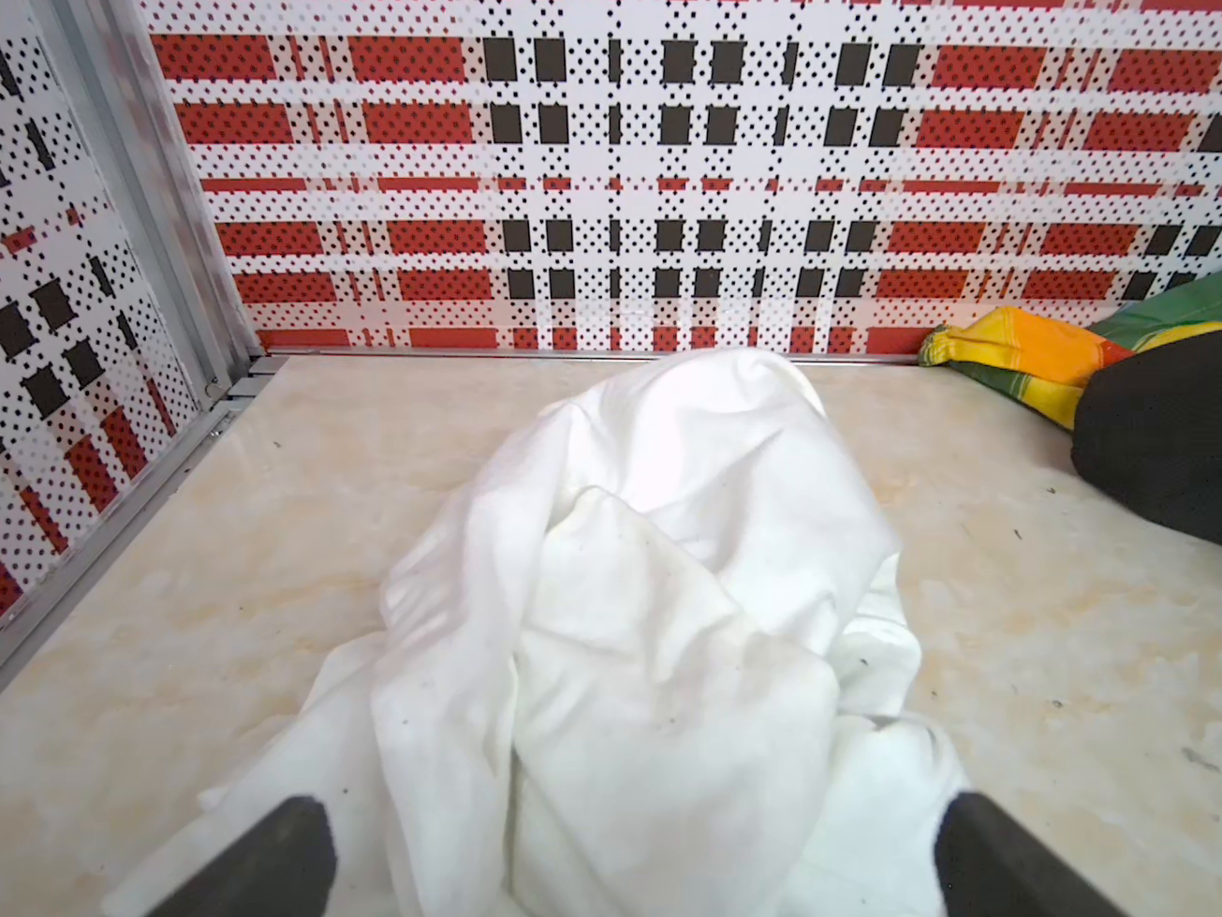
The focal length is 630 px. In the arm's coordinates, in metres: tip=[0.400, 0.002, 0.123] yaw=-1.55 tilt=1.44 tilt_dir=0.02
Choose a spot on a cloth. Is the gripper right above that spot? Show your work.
Cloth: pixel (623, 773)
Going straight down, the gripper lands: below the image
Offset right in the image ~ -0.001 m
Offset up in the image ~ 0.047 m
Image right, in the arm's axes = (cos(yaw), sin(yaw)) = (cos(-1.55), sin(-1.55)) = (0.021, -1.000)
Image up, in the arm's axes = (-sin(yaw), cos(yaw)) = (1.000, 0.021)
Move = offset right * image right + offset up * image up = -0.001 * (0.021, -1.000) + 0.047 * (1.000, 0.021) = (0.047, 0.002) m
Goal = tip + move = (0.400, 0.002) + (0.047, 0.002) = (0.447, 0.004) m
Distance to move = sqrt(0.047**2 + 0.002**2) = 0.047 m
Lined up (within 0.02 m)? 0.047 >= 0.02, so no
